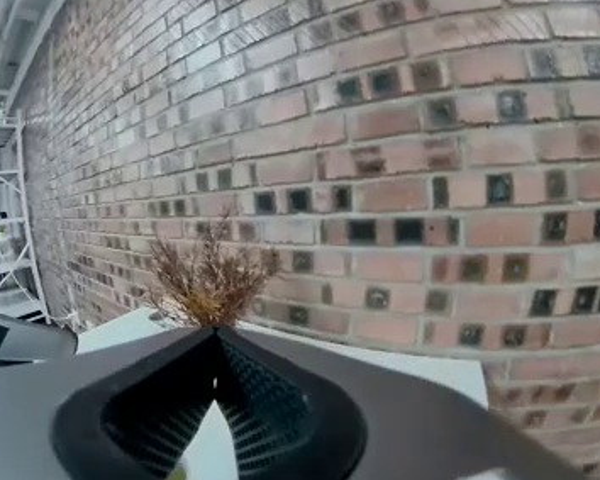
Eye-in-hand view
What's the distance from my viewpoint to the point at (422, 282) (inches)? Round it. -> I'd say 17 inches.
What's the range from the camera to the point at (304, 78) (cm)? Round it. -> It's 42 centimetres away.
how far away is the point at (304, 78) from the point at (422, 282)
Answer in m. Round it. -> Close to 0.41 metres.
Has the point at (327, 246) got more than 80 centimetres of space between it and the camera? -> no
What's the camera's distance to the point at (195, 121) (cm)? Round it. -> Estimated at 53 centimetres.
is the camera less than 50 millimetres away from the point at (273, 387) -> no
